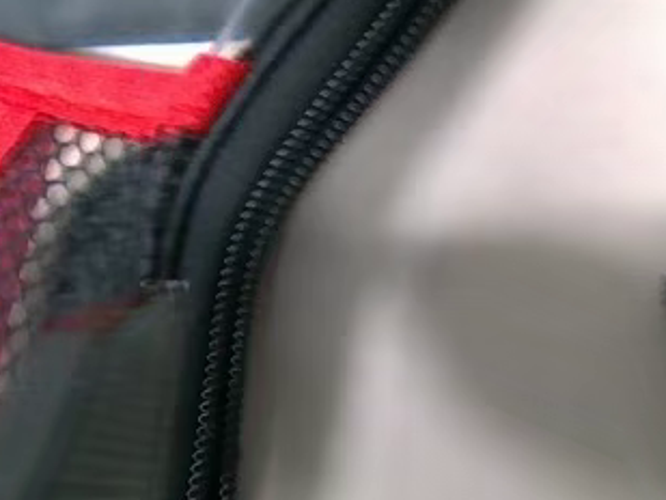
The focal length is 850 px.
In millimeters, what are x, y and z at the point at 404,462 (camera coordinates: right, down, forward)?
(10, 30, 122)

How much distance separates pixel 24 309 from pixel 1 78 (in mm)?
38

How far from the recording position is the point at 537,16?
0.119 metres

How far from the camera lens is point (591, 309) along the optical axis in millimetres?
114

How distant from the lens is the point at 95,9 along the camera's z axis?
14.6cm

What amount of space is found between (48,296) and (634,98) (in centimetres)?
8.6

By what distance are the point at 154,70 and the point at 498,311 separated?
0.059m

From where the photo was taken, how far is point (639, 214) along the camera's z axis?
0.371ft

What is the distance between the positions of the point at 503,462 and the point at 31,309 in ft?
0.231

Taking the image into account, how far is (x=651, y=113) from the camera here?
113 millimetres

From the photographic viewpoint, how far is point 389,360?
12.4 centimetres

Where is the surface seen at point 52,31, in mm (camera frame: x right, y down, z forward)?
(-50, -39, 151)

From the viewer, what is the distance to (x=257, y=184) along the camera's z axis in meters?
0.114

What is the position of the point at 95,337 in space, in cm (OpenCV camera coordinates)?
(-2.2, 0.8, 8.0)

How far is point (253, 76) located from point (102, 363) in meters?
0.047

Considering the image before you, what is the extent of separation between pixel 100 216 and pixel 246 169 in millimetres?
23

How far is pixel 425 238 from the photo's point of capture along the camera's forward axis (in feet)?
0.405

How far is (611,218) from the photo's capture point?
115 millimetres
